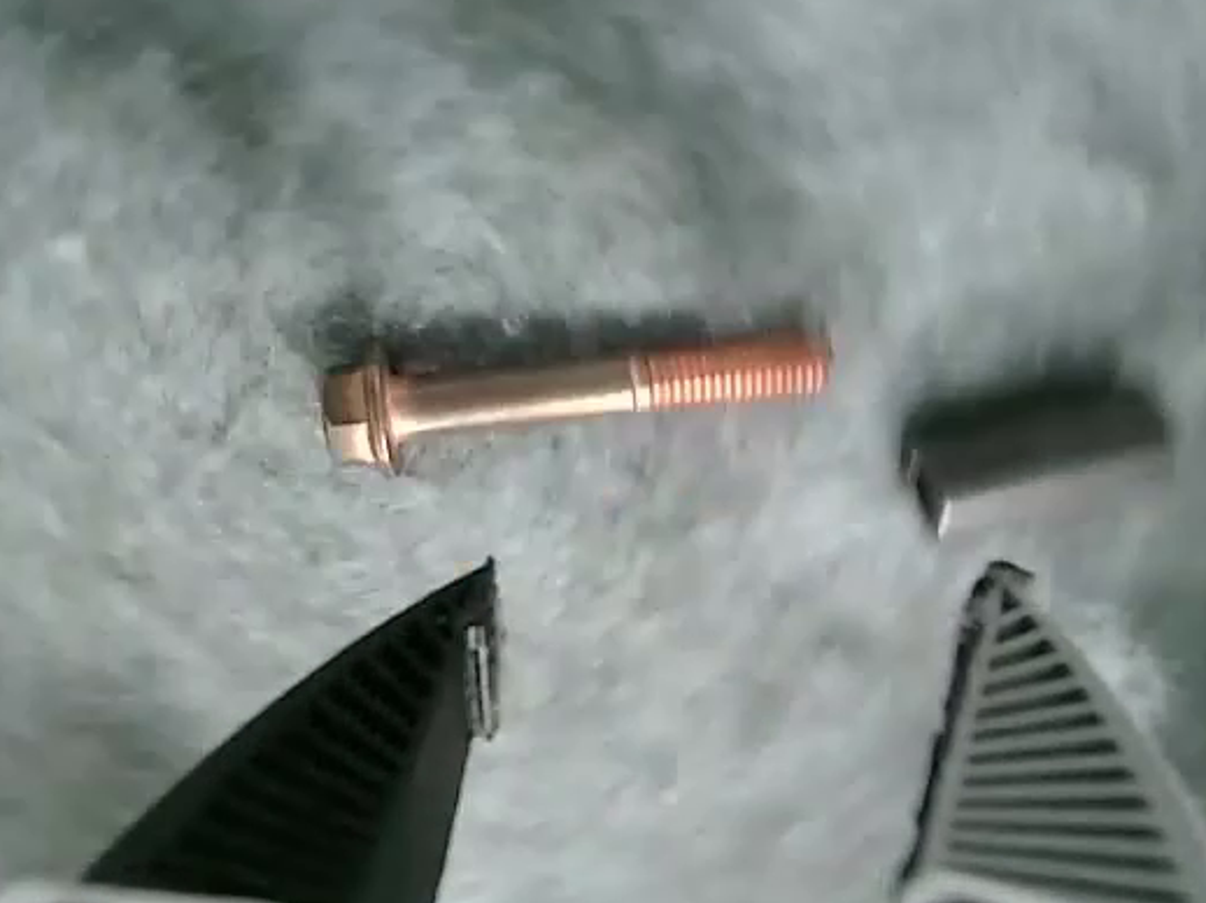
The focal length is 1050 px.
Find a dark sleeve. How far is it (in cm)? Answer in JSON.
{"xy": [1030, 438], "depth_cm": 15.2}
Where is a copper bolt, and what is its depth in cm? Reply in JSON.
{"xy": [576, 385], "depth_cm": 16.1}
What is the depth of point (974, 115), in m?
0.15
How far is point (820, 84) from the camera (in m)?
0.14
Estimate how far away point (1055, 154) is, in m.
0.15
